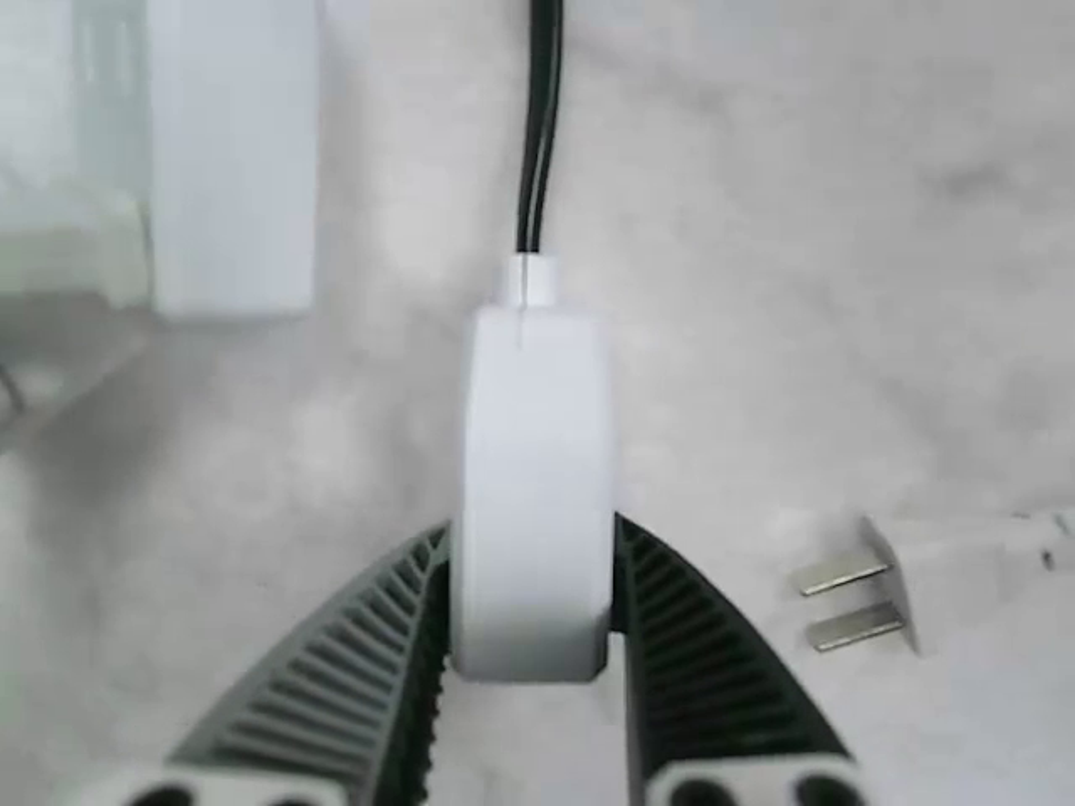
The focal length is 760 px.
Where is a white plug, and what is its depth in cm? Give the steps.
Position in the image: (534, 455)
Endpoints: (527, 680), (541, 257)
Apparent size = √((541 − 527)² + (680 − 257)²) = 423 px
Actual size ≈ 5.8 cm
Distance from the camera = focal length × actual size ÷ apparent size = 760 × 5.8 ÷ 423 = 10.4 cm
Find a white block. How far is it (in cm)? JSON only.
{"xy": [225, 153], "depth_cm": 9.3}
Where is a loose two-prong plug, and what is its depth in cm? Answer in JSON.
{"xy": [958, 580], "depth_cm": 12.6}
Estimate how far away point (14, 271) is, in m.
0.084
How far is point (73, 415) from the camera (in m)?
0.132
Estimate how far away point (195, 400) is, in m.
0.130
